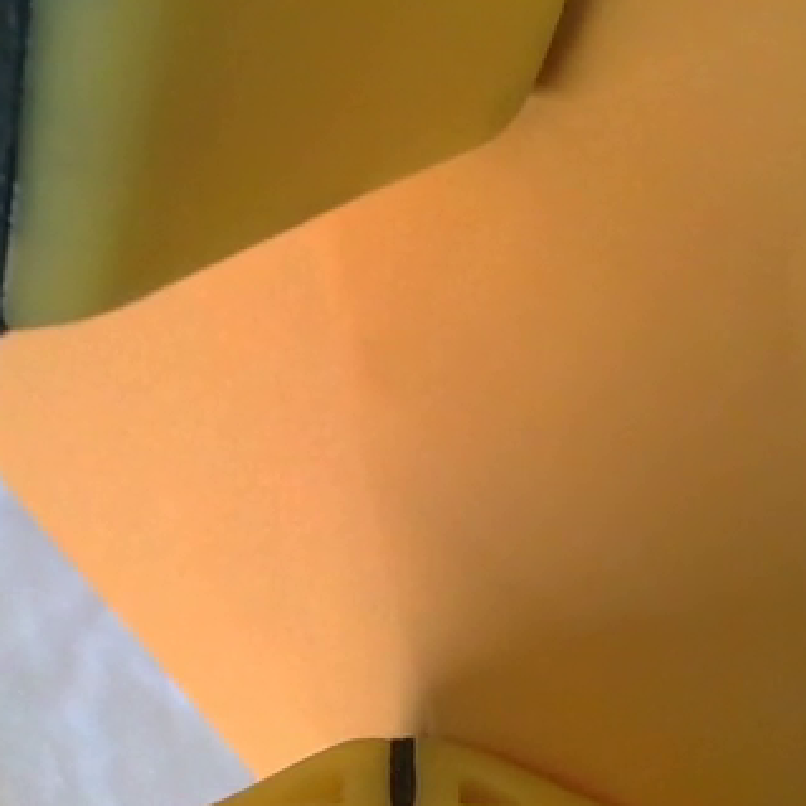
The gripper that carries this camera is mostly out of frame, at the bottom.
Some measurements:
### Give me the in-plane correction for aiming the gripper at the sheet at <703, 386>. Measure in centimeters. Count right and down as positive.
(2.1, -4.4)

